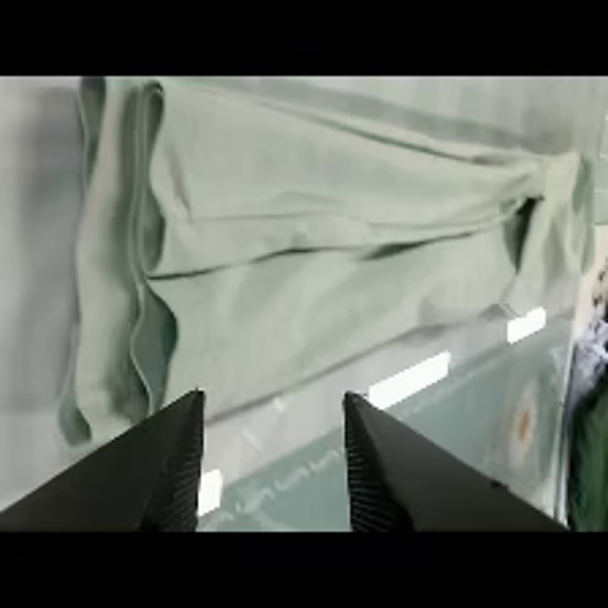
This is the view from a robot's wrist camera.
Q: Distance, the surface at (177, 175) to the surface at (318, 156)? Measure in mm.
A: The real-world distance between the surface at (177, 175) and the surface at (318, 156) is approximately 98 mm.
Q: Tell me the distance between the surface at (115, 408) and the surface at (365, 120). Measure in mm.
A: Measured point to point, the surface at (115, 408) and the surface at (365, 120) are 217 mm apart.
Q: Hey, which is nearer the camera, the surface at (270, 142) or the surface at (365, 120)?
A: Checking the surface at (270, 142) against the surface at (365, 120), the one with less depth is the surface at (270, 142).
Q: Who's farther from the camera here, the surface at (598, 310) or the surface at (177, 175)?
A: Of the surface at (598, 310) and the surface at (177, 175), the one farther from the camera is the surface at (598, 310).
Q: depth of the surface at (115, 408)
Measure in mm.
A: The range from the camera to the surface at (115, 408) is 246 mm.
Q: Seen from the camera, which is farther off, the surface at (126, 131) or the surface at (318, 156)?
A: Of the two, the surface at (126, 131) and the surface at (318, 156), the farther is the surface at (318, 156).
